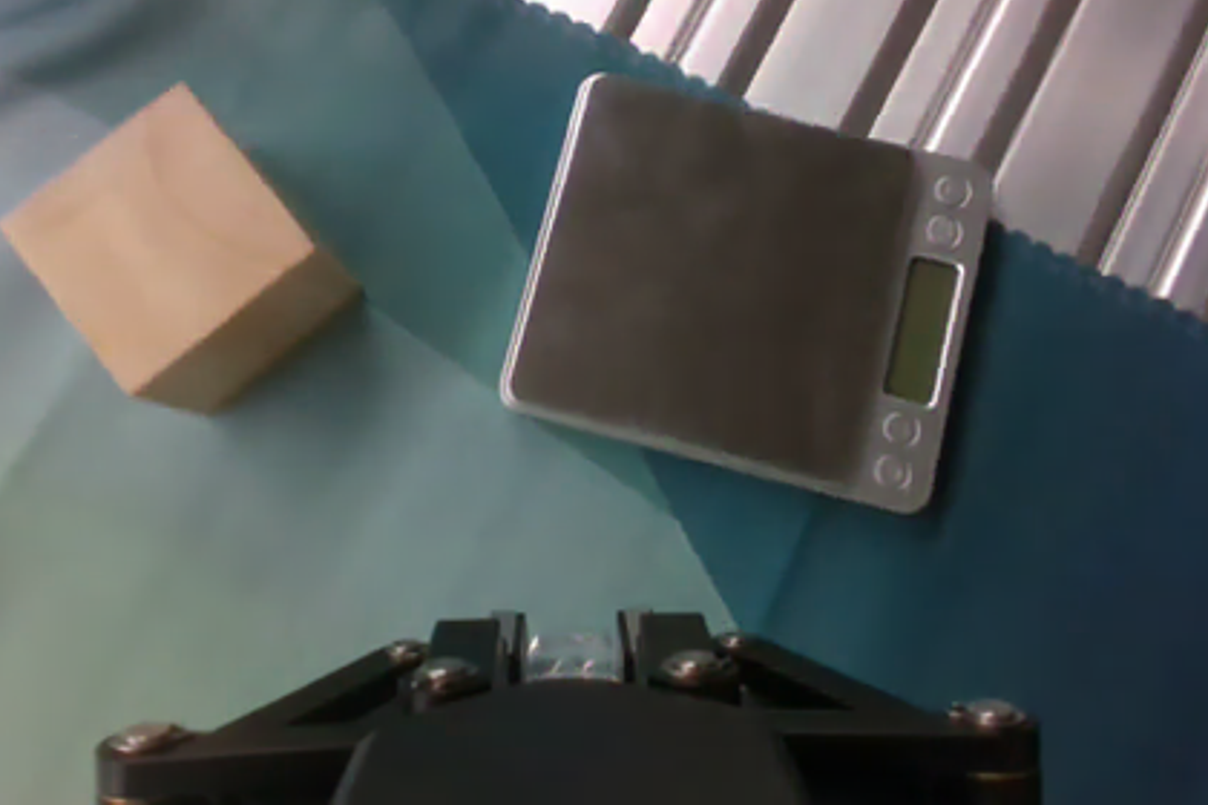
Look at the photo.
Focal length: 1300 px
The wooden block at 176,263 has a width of 6.0cm.
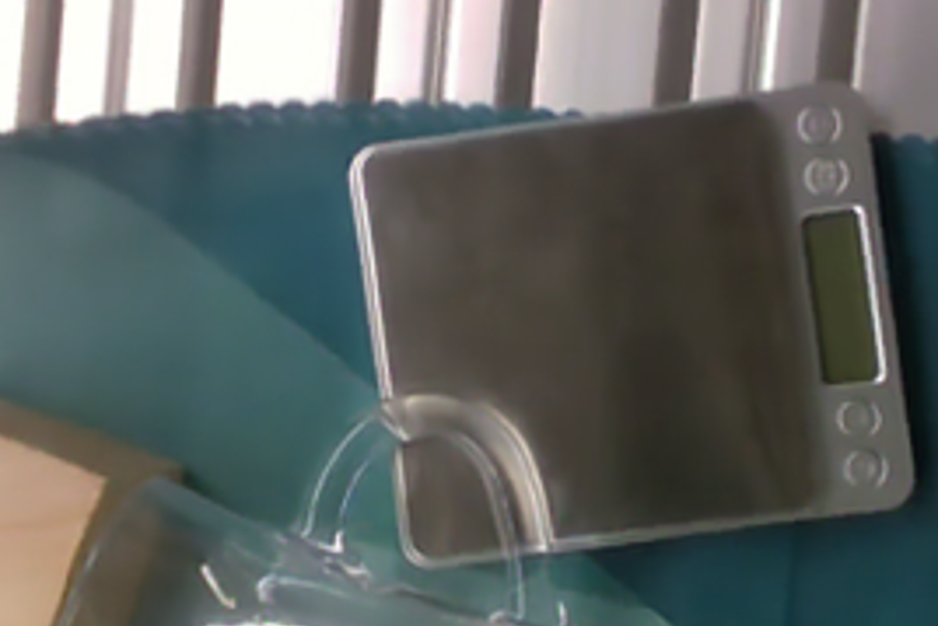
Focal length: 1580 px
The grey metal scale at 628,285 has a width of 12.4cm.
